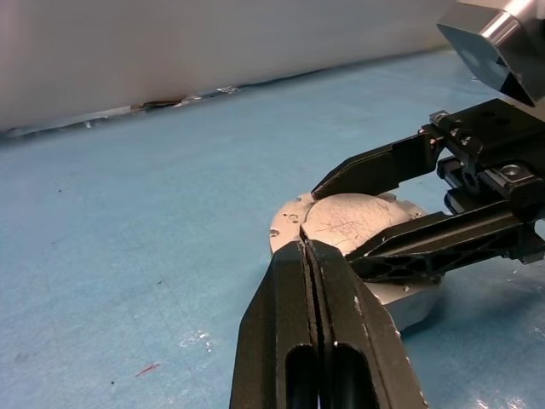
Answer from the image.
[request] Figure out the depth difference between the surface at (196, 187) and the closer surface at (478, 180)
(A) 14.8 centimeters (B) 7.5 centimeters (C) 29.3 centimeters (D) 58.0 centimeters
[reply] (A)
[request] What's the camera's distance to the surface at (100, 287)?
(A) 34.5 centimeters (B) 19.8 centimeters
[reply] (B)
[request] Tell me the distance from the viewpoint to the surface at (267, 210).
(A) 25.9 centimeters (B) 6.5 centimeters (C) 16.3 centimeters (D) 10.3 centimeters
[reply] (A)
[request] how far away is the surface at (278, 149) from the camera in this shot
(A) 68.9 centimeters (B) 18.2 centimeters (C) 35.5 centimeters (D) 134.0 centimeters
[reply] (C)
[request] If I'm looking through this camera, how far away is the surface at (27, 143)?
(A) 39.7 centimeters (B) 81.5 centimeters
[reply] (A)
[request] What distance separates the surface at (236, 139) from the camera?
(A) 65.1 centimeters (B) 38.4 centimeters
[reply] (B)
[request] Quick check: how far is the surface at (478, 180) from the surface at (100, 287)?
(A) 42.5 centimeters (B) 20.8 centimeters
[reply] (B)
